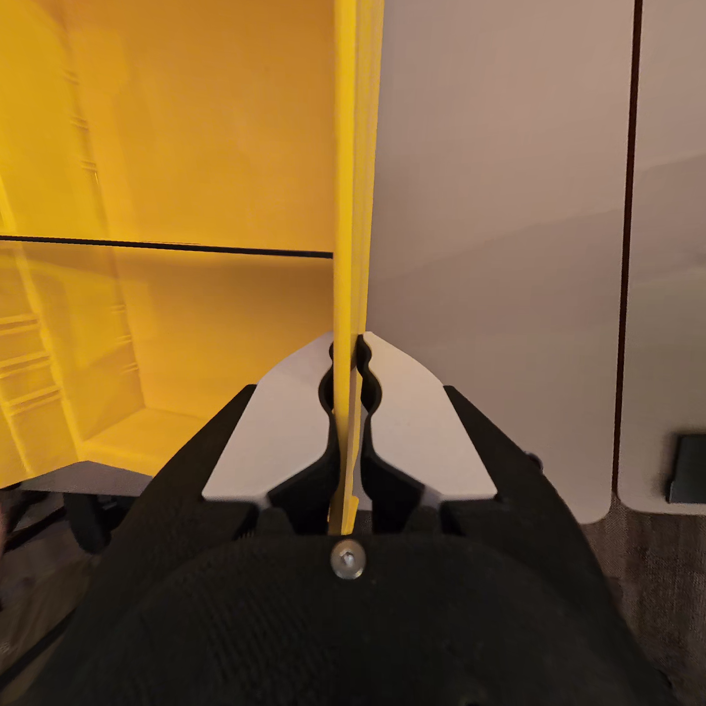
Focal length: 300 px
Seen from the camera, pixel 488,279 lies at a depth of 27 centimetres.
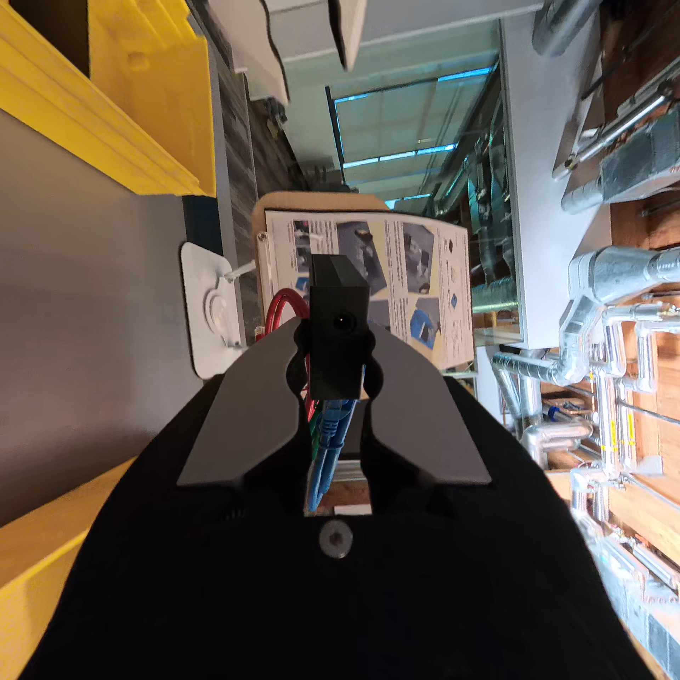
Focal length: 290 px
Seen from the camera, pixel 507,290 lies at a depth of 373 centimetres.
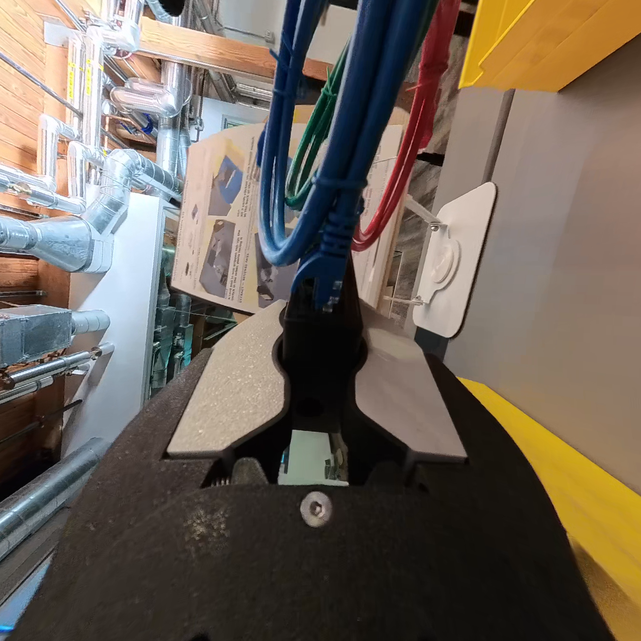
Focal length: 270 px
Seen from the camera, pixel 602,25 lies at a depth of 21 centimetres.
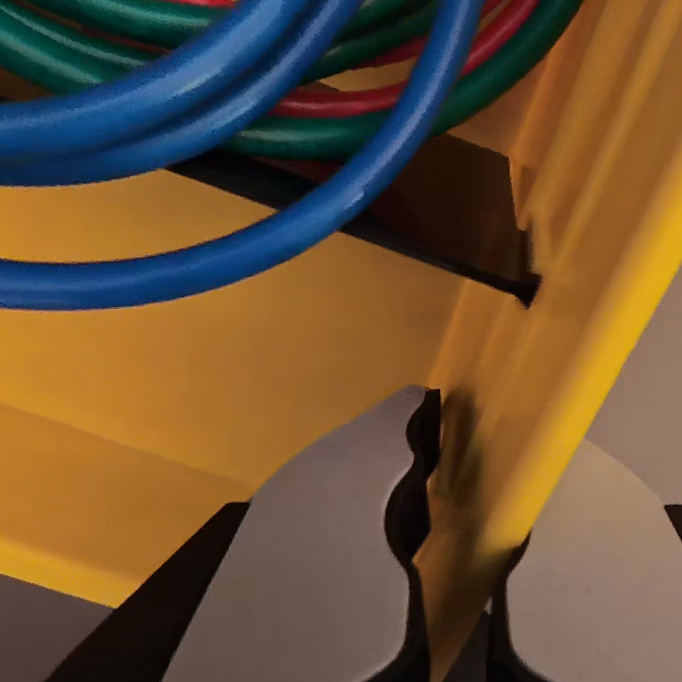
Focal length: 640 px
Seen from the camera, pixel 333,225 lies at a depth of 9 centimetres.
